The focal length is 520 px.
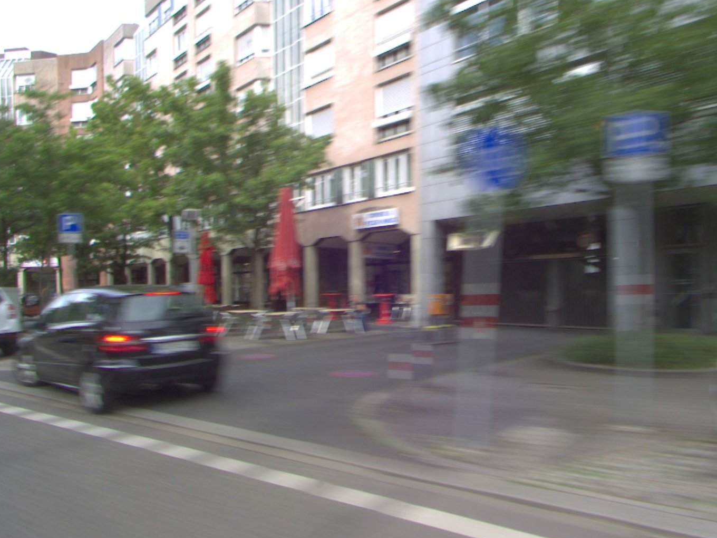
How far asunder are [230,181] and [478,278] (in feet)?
32.5

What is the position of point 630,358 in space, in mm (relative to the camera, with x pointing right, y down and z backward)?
(4593, 1441, -8337)

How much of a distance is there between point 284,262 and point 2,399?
9.44 metres

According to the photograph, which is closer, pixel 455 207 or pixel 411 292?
pixel 455 207

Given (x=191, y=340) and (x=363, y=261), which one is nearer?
(x=191, y=340)

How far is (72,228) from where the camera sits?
12.9m

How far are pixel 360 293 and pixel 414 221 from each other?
4.03 meters

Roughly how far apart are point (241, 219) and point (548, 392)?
13391 mm

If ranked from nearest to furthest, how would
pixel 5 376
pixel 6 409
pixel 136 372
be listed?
1. pixel 136 372
2. pixel 6 409
3. pixel 5 376

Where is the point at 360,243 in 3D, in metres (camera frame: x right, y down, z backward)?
(0.11, -0.99, -21.53)

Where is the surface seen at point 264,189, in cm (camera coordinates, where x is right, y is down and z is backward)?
(-322, -265, -1845)

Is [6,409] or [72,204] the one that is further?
[72,204]

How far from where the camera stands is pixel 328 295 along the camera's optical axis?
22.5 m

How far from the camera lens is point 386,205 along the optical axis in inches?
798

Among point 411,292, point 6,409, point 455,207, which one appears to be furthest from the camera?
point 411,292

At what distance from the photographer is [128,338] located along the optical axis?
6697 mm

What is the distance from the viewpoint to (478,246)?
20.2 m

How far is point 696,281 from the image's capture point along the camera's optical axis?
1735 cm

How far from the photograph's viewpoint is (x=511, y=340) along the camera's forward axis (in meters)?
14.4

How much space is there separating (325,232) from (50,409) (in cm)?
1647

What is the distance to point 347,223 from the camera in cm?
2200

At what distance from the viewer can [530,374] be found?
343 inches

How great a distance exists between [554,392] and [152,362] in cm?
555
